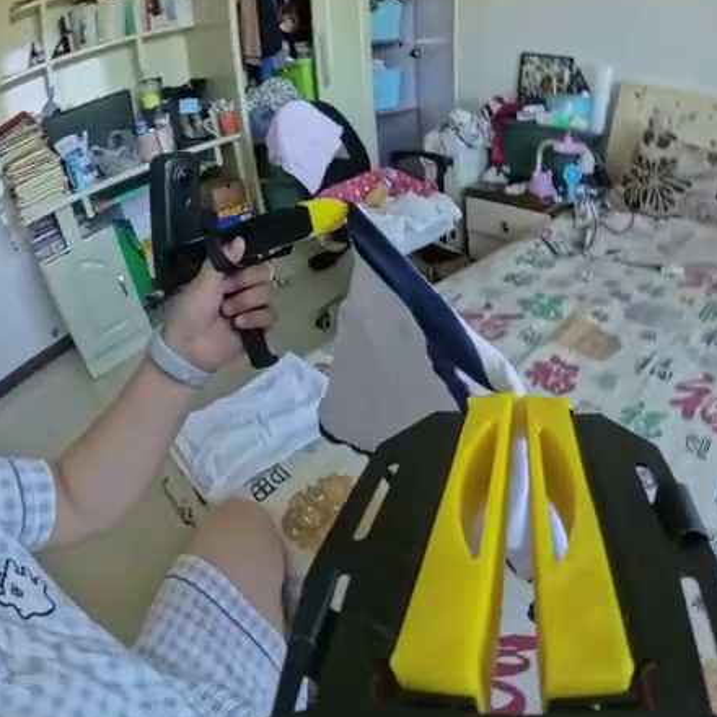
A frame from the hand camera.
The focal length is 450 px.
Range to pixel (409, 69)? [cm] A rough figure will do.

Around 260cm.

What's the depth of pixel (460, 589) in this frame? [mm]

Around 66mm.

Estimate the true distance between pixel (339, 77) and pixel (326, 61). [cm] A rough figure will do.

Around 12cm.

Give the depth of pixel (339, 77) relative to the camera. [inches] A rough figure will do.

Around 90in.

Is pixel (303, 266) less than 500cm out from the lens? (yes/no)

Yes.

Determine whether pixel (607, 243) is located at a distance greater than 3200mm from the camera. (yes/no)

No.

